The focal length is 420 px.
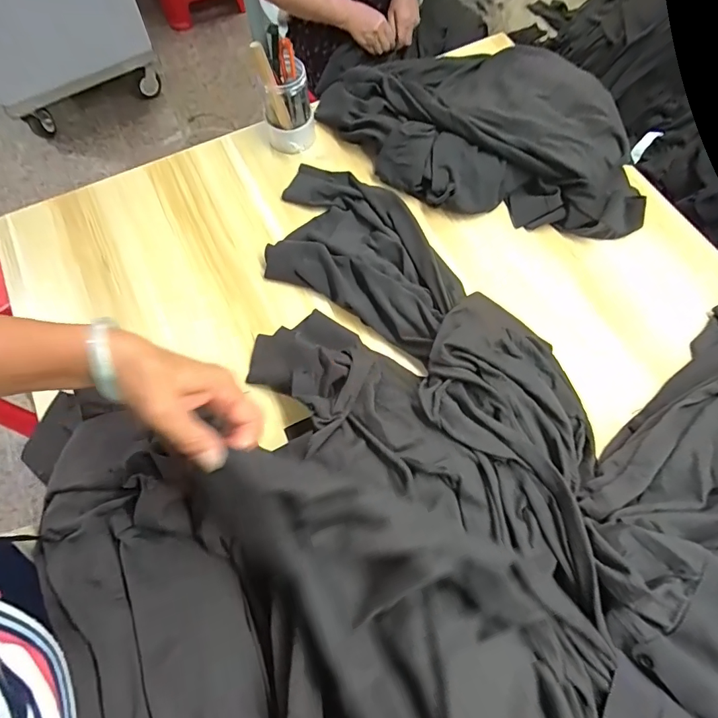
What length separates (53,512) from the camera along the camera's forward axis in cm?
44.2

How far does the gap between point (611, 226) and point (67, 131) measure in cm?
192.5

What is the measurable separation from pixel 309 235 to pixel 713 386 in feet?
1.852

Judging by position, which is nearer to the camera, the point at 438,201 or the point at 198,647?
the point at 198,647

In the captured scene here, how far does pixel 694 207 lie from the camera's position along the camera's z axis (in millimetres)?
1241

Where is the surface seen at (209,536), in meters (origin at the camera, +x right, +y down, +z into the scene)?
(-0.144, 0.171, 0.406)

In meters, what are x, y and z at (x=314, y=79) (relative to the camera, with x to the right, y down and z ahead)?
(-0.109, -0.685, 1.034)

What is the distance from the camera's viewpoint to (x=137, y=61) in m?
1.568

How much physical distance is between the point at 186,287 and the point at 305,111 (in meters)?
0.354

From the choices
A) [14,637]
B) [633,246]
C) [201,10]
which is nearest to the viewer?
[14,637]

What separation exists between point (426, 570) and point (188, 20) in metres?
2.613

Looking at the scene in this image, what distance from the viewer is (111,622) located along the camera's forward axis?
365 mm

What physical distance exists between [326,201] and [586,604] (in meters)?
0.626

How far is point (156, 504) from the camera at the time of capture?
40.2cm

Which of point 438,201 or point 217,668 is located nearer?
point 217,668

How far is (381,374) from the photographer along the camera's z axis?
0.550m

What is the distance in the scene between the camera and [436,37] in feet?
3.153

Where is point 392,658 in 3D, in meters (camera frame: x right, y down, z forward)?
(0.026, 0.237, 0.334)

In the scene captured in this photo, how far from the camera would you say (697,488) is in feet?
1.538

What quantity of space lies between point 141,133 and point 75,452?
5.273ft

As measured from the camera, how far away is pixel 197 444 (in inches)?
12.47

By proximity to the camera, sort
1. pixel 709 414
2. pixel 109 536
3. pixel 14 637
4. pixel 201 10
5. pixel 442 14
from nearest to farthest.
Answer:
1. pixel 14 637
2. pixel 109 536
3. pixel 709 414
4. pixel 442 14
5. pixel 201 10

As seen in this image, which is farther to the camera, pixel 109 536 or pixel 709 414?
pixel 709 414
